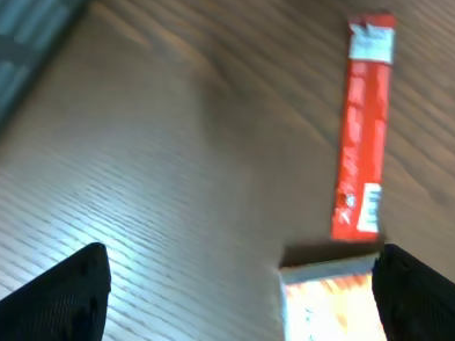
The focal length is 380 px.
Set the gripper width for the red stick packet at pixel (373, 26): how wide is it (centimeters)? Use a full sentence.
The estimated width of the red stick packet at pixel (373, 26) is 2.8 centimeters.

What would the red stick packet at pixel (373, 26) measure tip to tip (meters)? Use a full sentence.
From one end to the other, the red stick packet at pixel (373, 26) is roughly 0.157 meters.

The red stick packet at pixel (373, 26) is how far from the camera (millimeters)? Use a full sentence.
The camera sees the red stick packet at pixel (373, 26) at a depth of 260 millimeters.

